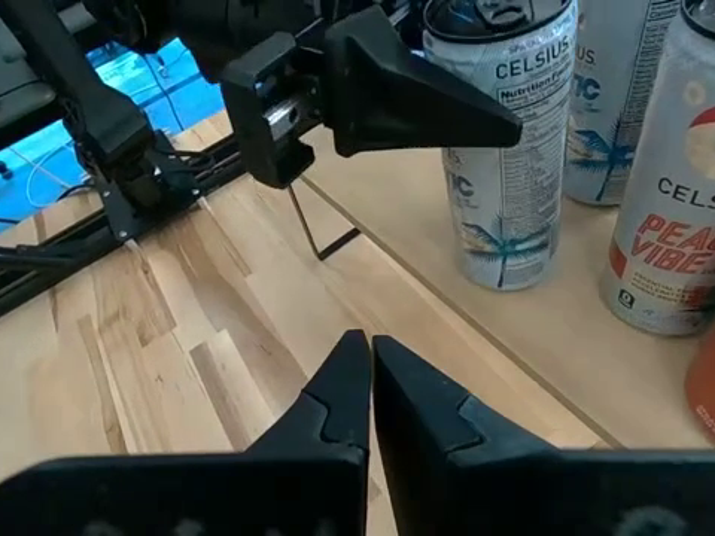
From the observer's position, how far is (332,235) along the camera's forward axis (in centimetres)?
55.5

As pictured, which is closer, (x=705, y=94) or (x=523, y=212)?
(x=705, y=94)

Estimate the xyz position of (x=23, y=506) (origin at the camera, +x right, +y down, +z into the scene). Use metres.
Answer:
(-0.025, 0.018, 0.034)

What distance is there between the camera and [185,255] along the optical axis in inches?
23.25

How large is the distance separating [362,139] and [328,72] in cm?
3.4

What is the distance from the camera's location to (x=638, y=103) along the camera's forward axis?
258 mm

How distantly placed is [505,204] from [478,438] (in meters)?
0.190

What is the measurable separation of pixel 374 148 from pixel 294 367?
0.291 meters

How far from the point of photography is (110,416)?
466 millimetres

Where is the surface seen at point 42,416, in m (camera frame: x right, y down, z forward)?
(-0.329, 0.155, 0.484)

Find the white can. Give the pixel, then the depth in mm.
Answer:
(711, 194), 178 mm

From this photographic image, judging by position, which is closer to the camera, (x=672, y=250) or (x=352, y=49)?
(x=352, y=49)

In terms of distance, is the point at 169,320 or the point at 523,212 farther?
the point at 169,320

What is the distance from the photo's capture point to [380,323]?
46.9 centimetres

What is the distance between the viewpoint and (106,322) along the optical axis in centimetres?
54.8

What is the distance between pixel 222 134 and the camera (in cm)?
74.4

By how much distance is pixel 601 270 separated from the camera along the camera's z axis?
28.2 centimetres

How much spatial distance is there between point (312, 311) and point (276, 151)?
320 mm
